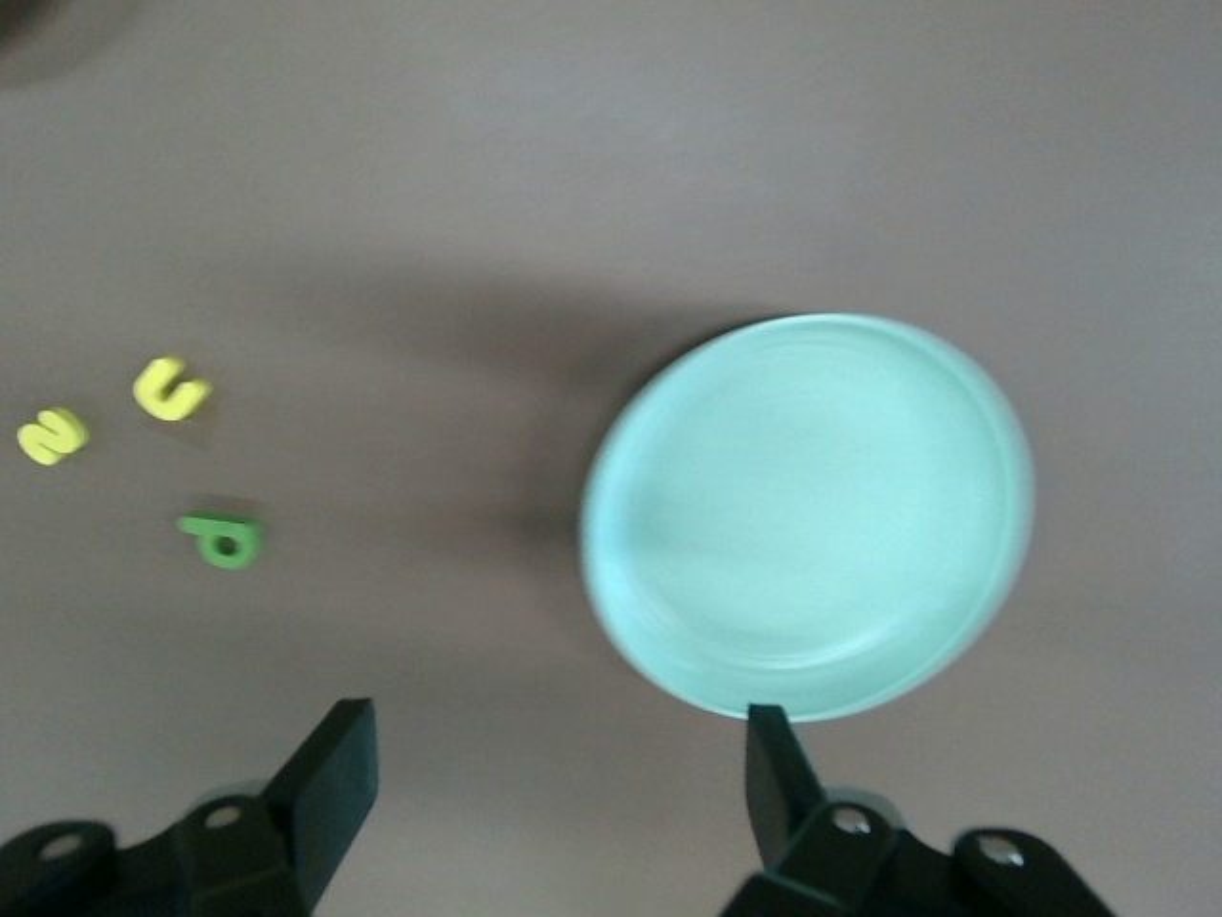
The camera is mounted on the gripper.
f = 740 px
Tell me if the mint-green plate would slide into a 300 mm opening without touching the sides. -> yes
